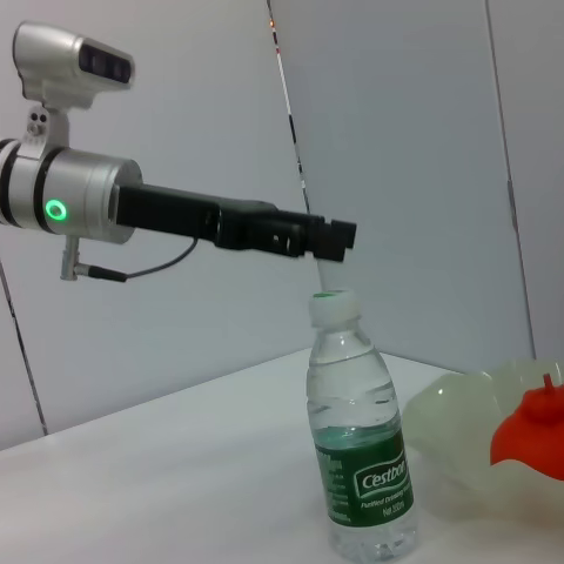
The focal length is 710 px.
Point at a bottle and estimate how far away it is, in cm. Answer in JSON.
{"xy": [353, 405], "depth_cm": 45.5}
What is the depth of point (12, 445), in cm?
86.6
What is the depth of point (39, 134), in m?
0.450
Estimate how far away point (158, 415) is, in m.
0.871
